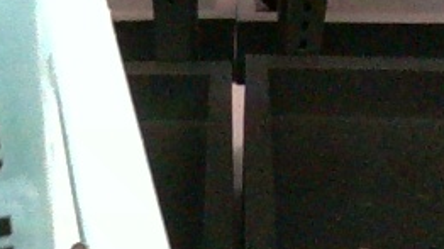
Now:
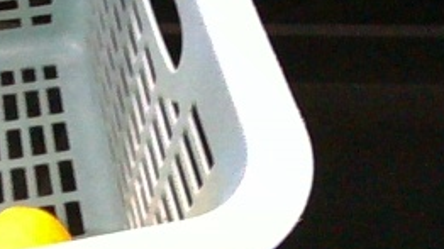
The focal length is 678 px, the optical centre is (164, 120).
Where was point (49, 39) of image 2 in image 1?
[1, 187]
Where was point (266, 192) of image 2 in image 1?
out of view
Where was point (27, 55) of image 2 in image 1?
out of view
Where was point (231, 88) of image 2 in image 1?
out of view
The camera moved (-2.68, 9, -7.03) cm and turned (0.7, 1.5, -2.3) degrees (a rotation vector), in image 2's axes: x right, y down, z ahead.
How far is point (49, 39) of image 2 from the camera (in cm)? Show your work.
In image 1: (1, 187)
Lens distortion: small
With the camera's turn undone = (1, 187) rotated by (-0.7, -1.5, 2.3) degrees = (-21, 189)
Parallax in y = 189 - 39 = 150 px
Pixels from centre = 189 - 120 = 69 px
Depth = (focal length * move down - pixels from centre * move ahead) / parallax = (678 * 9 - 69 * (-7.03)) / 150 = (6102 - (-485.07)) / 150 = 6587.07 / 150 = 43.9 cm
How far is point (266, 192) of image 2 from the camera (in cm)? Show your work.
In image 1: out of view, so can't triangulate
Depth ≈ 17.2 cm
